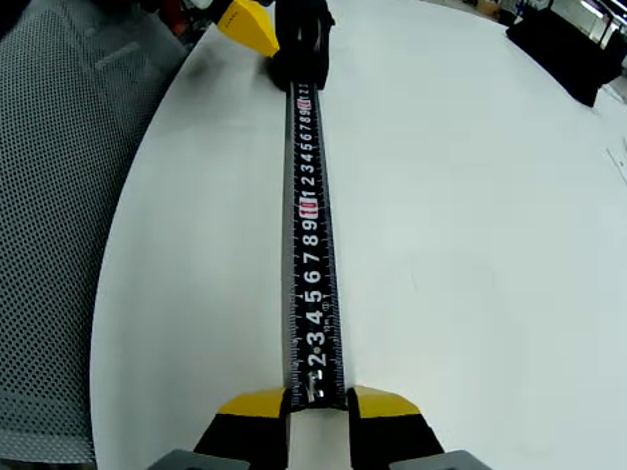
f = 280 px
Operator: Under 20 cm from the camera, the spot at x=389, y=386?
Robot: yes
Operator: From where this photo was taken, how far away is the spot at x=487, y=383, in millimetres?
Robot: ~116 mm
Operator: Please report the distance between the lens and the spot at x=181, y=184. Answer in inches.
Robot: ~7.0 in
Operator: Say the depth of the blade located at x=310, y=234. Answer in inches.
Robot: ~5.7 in
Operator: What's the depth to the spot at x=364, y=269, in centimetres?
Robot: ~14.8 cm
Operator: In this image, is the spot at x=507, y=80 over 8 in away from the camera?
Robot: yes
